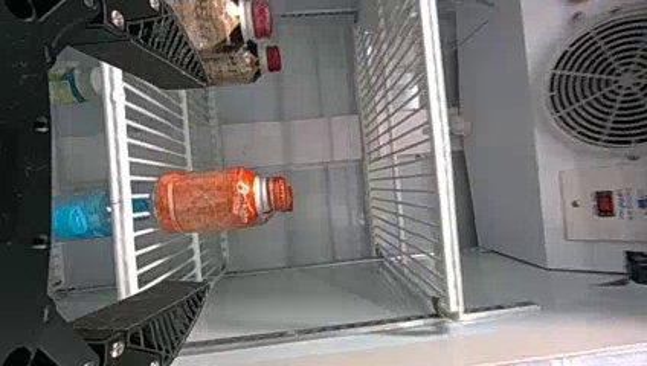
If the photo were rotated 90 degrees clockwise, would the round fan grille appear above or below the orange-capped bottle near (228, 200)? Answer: below
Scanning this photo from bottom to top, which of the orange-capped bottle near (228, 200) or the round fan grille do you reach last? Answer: the round fan grille
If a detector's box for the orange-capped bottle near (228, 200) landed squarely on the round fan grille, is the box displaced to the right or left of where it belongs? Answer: right
